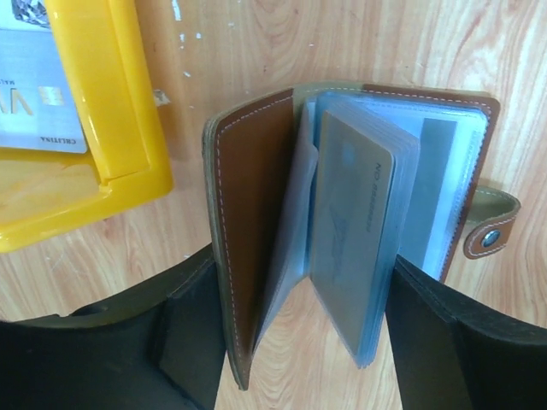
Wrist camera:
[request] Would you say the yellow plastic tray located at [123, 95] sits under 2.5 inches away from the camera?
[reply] no
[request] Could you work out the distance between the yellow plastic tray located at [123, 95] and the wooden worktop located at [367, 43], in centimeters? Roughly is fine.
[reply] 10 centimeters
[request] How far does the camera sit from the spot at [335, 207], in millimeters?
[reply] 135 millimeters
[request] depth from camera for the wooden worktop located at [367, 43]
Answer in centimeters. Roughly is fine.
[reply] 15 centimeters
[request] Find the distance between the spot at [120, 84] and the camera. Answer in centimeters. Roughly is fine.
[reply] 15 centimeters
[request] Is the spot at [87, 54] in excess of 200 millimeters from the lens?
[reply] no
